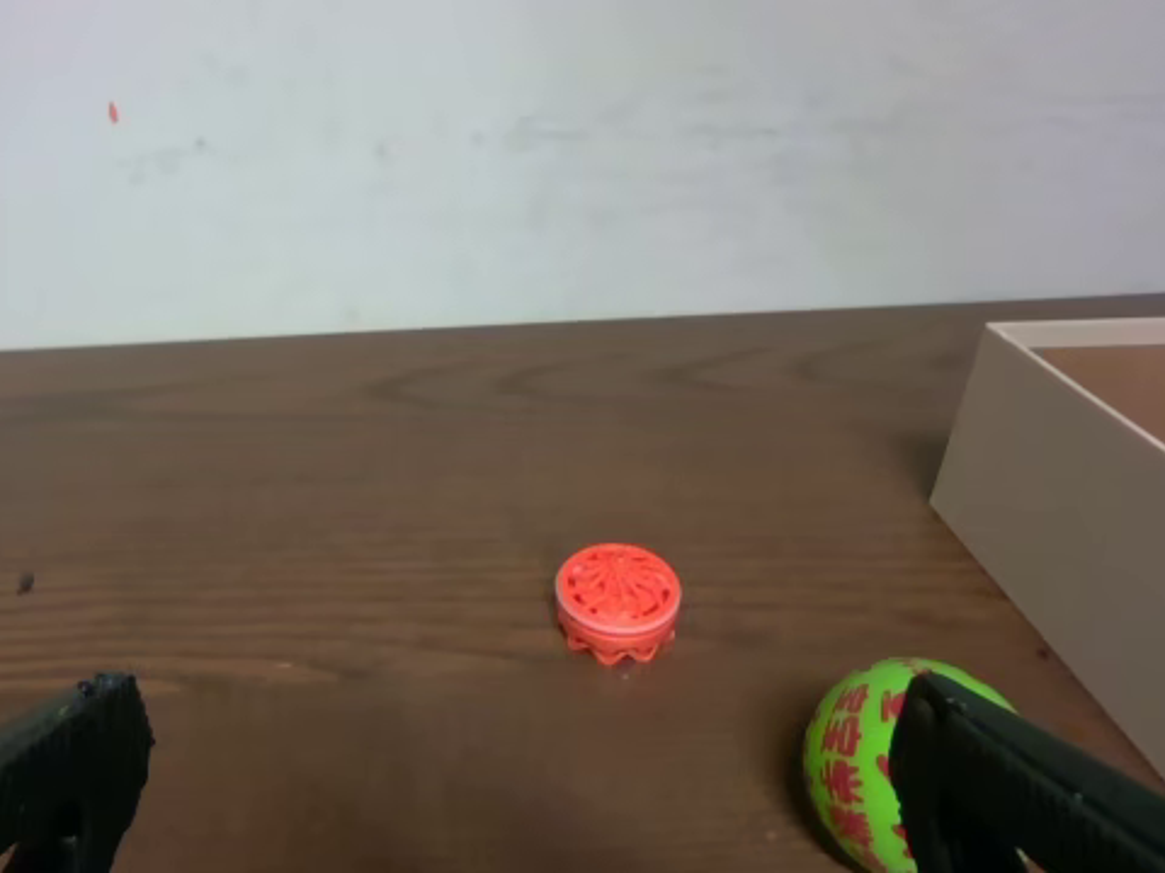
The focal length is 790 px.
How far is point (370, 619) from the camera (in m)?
0.350
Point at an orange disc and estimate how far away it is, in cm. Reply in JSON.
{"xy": [615, 583], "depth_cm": 33.3}
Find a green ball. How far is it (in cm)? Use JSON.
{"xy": [853, 723], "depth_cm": 23.2}
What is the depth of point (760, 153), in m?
0.569
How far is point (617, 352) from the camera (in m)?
0.579
